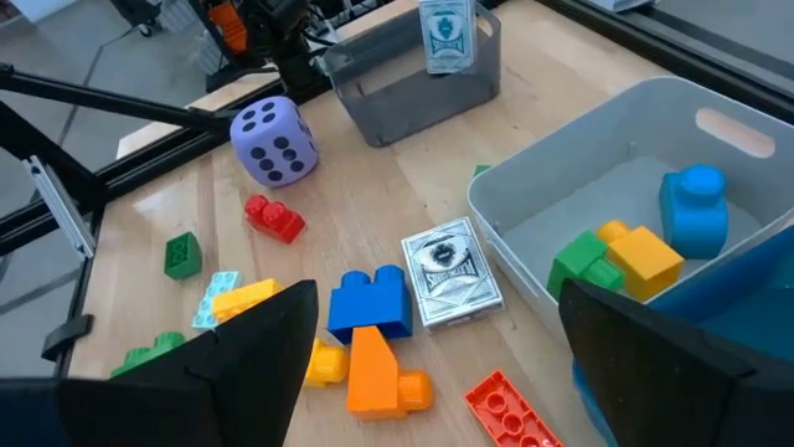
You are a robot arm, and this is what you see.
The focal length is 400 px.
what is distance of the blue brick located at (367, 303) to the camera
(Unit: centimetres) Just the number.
33
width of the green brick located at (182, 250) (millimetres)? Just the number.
40
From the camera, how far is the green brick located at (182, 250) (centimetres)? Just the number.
45
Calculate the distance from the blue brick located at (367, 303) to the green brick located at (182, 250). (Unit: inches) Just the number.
10
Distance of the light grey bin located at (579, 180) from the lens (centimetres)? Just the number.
36
